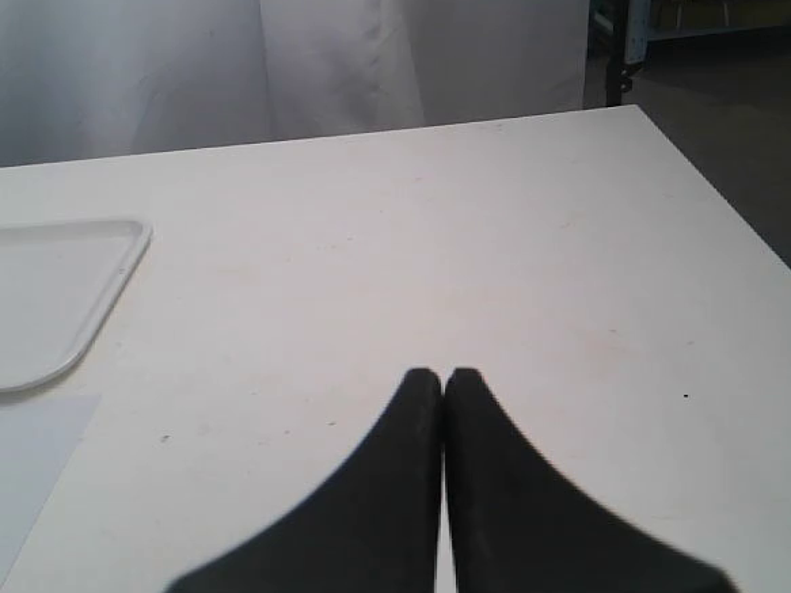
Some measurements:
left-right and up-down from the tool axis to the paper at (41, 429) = left by 21.1 cm, then down by 13.6 cm
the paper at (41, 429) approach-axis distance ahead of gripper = 21.3 cm
